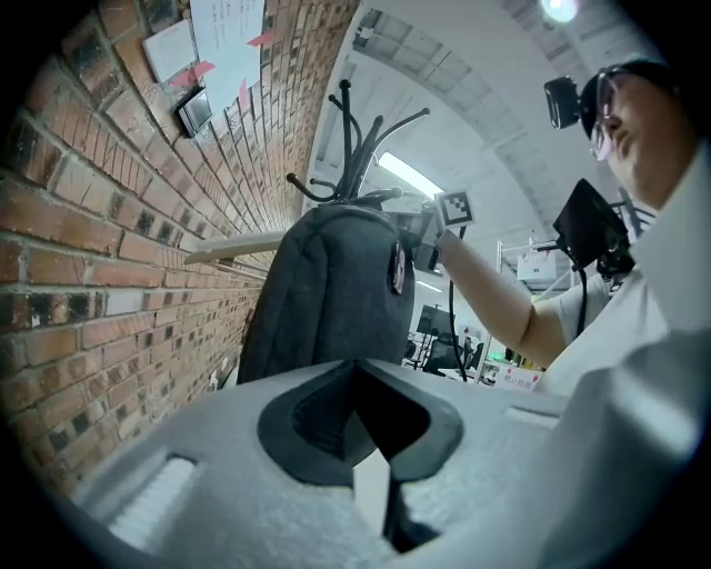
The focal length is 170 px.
* **the bag at (334, 289) distance to camera (inches):** 6.0
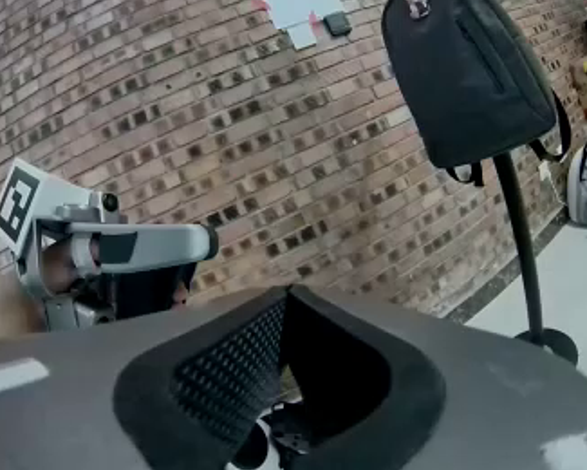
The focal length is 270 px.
* **pixel (176, 331) distance to camera (inches):** 3.2
